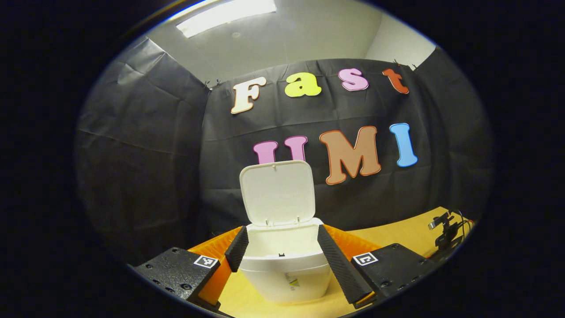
the lid breadth: 0.184 meters
the lid range from camera: 0.336 meters
